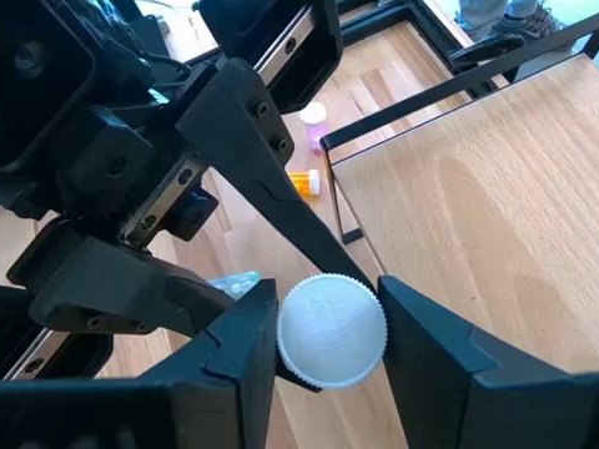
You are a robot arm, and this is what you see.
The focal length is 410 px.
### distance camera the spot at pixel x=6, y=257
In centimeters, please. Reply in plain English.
Its depth is about 47.1 cm.

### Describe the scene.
Black gripper fingers are holding something with a round, ridged white top above a wooden floor. Another black robotic gripper reaches in from the left, and a wood-topped surface with a black metal frame is on the right. An orange bottle, a pinkish-purple container and a clear bluish item are in the background, and part of a person's shoes and legs shows at the top right.

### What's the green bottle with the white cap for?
The small bottle with a white cap is orange, not green, and its use isn't clear.

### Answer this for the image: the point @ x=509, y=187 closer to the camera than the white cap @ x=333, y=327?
No.

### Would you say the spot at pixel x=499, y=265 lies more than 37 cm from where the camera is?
No.

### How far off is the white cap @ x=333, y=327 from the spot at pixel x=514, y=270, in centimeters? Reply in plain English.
Somewhere around 18.1 cm.

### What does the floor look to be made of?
Light wood planks.

